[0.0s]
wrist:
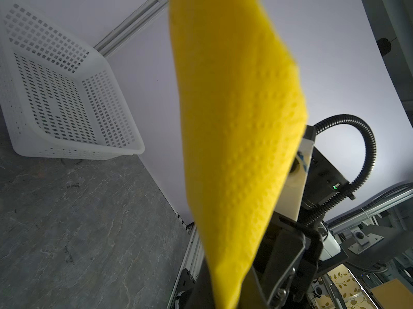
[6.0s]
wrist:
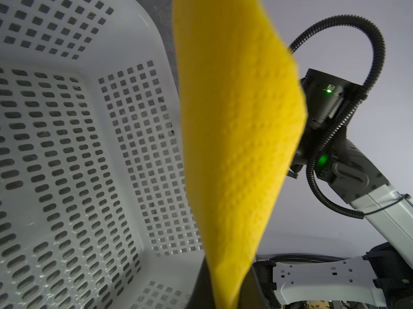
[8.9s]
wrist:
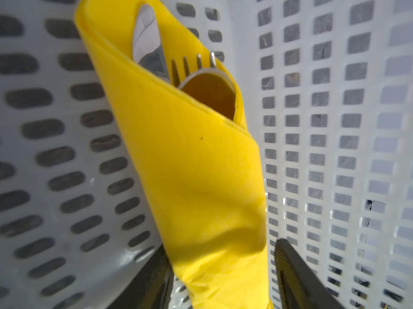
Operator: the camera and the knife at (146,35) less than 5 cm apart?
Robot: Nope.
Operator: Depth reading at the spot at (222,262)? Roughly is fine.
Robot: 9 cm.
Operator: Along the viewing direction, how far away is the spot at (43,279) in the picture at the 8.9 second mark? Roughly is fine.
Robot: 8 cm.
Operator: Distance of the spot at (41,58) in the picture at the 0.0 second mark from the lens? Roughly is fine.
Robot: 49 cm.
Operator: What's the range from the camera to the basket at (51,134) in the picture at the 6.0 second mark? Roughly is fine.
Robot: 20 cm.
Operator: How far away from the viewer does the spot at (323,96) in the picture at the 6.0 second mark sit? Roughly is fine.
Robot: 20 cm.
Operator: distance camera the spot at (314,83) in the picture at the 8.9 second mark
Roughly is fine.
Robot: 8 cm.
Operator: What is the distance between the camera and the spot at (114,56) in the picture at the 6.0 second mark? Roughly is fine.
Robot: 22 cm.
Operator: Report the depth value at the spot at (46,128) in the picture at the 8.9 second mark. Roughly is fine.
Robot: 7 cm.
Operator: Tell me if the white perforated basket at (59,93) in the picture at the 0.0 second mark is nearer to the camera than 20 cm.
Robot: Nope.
